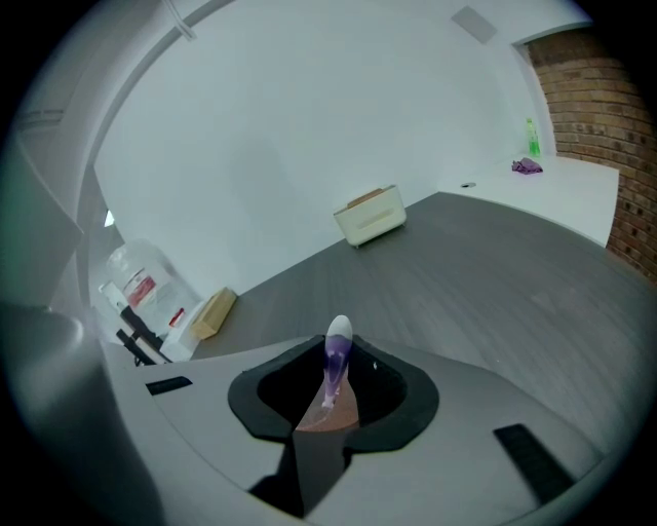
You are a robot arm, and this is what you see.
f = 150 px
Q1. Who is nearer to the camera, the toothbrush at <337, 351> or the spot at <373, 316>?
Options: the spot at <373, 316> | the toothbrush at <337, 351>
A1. the toothbrush at <337, 351>

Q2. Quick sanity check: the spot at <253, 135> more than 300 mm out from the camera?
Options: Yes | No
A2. Yes

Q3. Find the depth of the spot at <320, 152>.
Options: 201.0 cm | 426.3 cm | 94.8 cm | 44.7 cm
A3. 44.7 cm

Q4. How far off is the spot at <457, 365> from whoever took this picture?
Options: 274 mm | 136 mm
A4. 136 mm

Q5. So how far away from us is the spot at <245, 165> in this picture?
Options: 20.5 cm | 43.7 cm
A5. 43.7 cm

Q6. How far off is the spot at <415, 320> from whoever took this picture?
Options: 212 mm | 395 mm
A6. 212 mm

